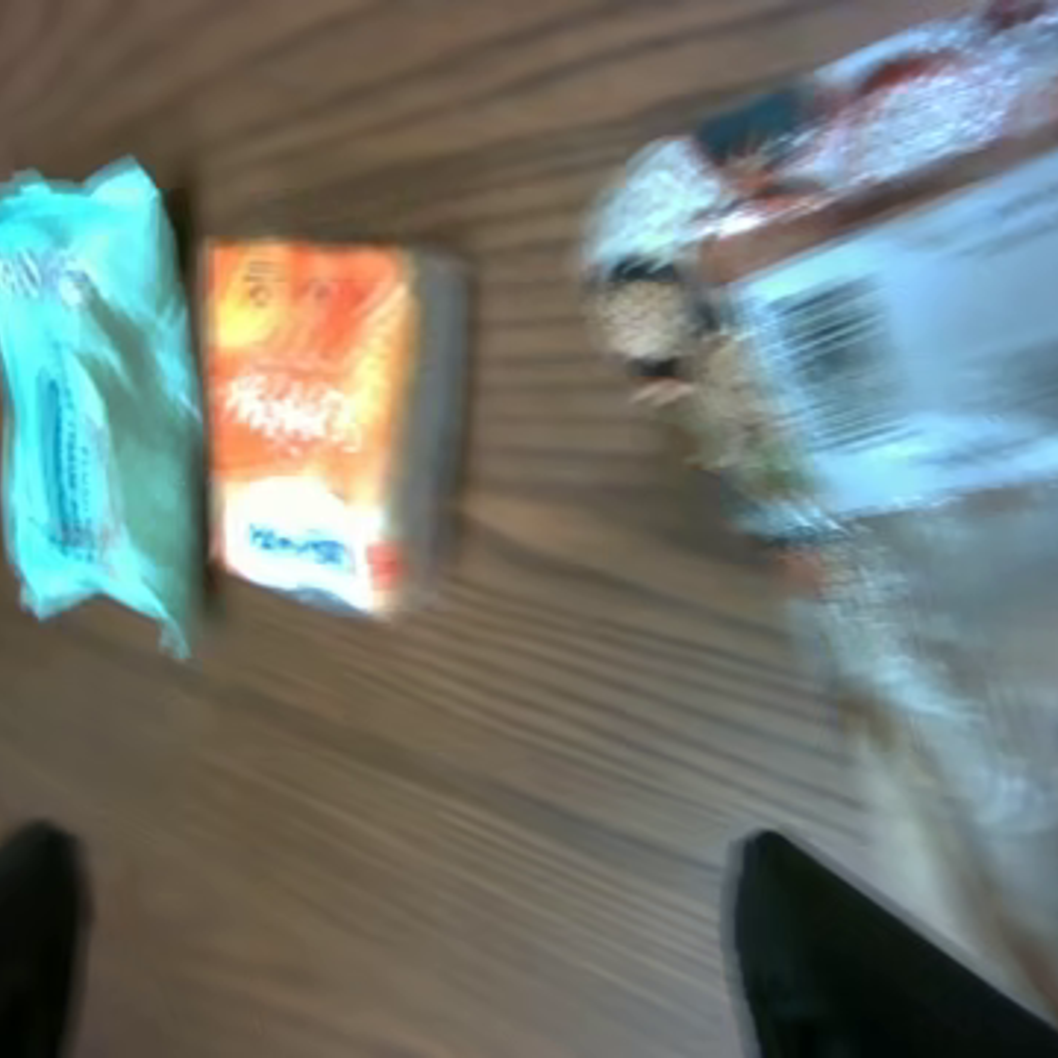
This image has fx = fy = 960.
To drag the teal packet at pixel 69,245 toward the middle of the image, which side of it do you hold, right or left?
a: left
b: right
b
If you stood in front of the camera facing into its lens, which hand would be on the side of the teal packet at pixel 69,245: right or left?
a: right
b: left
a
